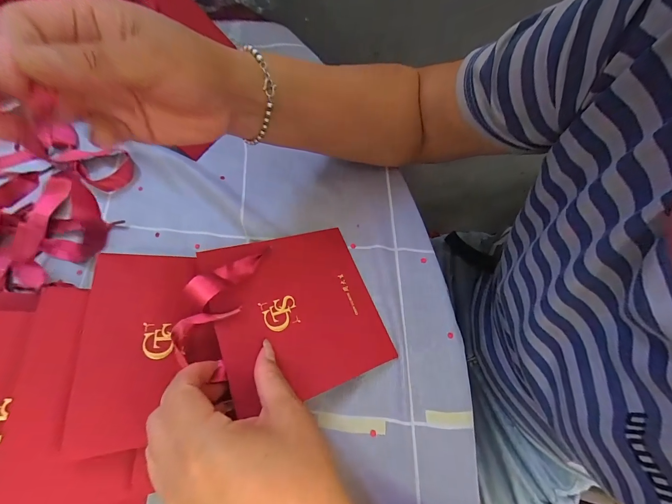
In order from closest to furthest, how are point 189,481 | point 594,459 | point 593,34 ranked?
point 189,481 → point 593,34 → point 594,459

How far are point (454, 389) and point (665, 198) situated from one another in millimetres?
192

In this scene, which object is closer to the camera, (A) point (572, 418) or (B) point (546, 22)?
(B) point (546, 22)

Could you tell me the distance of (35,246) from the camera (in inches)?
11.94

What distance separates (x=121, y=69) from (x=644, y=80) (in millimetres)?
280

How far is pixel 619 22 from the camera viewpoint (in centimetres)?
16.3

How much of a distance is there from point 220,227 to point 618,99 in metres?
0.330

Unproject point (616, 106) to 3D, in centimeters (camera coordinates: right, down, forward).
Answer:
(16.9, -8.7, 17.7)

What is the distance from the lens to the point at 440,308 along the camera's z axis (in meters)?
0.279

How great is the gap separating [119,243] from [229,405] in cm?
21.5

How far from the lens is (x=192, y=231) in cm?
31.6

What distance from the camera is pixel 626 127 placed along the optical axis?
17.6cm

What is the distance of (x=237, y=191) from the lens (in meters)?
0.321

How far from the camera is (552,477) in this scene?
393 millimetres

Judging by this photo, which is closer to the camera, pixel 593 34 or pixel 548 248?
pixel 593 34

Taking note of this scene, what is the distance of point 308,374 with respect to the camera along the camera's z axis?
234 mm

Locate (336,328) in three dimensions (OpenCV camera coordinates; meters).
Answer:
(0.000, 0.068, 0.259)

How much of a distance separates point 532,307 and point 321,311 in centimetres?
19.0

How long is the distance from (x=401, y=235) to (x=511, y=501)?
39.5 centimetres

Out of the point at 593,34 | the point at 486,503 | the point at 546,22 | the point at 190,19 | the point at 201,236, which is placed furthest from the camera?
the point at 486,503

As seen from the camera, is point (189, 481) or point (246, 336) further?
point (246, 336)

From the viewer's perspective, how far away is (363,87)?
0.865 feet

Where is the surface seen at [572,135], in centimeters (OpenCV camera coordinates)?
(16.3, -8.1, 20.3)
